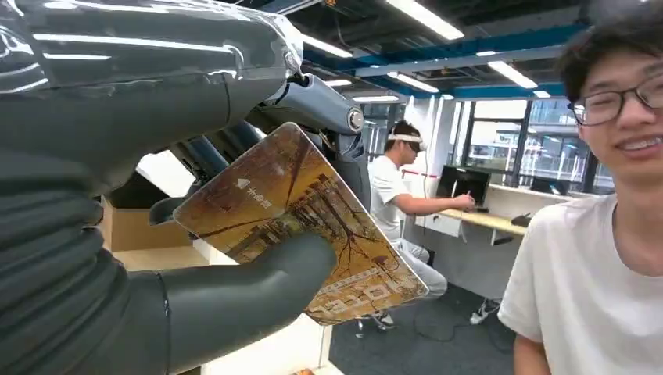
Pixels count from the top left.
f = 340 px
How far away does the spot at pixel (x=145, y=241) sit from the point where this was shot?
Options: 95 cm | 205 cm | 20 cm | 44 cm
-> 95 cm
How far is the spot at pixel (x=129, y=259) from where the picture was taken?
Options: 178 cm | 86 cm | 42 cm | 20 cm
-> 86 cm
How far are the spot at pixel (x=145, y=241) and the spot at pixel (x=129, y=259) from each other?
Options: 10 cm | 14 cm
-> 10 cm
